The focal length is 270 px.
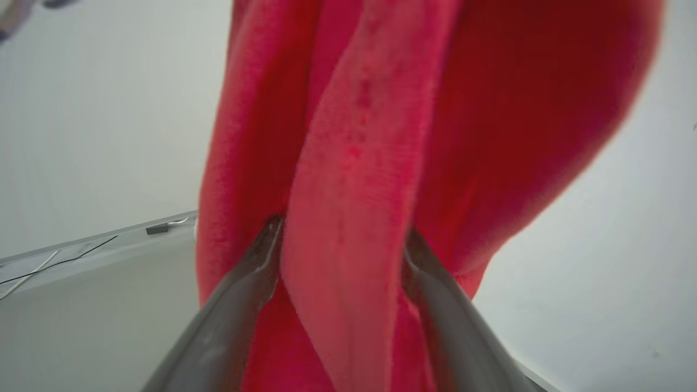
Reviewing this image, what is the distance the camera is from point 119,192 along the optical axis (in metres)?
0.687

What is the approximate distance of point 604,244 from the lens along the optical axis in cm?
42.4

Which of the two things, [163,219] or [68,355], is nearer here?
[68,355]

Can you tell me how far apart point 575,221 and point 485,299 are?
253 millimetres

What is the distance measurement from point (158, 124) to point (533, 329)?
0.998 meters

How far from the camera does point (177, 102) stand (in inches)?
26.00

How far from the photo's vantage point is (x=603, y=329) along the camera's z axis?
0.451m

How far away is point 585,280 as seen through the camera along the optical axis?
0.456 m

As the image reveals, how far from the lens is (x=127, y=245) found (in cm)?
78.2

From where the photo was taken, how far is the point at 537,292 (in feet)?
1.701

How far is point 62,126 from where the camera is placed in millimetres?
544

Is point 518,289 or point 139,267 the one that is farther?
point 139,267

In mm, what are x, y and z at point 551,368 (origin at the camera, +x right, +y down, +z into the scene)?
(422, 316, 532)

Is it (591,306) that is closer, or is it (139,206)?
(591,306)

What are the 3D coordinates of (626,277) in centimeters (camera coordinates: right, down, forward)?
(45.4, 9.8, 41.2)

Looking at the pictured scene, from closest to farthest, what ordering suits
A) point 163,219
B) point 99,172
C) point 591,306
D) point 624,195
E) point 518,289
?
point 624,195 < point 591,306 < point 518,289 < point 99,172 < point 163,219

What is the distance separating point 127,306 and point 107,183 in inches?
12.60

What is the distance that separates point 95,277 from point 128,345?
0.902 feet

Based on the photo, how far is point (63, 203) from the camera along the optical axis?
1.999ft

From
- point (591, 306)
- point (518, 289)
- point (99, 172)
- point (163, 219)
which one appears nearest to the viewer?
point (591, 306)

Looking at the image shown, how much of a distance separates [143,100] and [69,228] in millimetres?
397

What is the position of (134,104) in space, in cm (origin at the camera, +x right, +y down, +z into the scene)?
(-51.9, -27.2, 61.8)

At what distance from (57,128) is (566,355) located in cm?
118.1
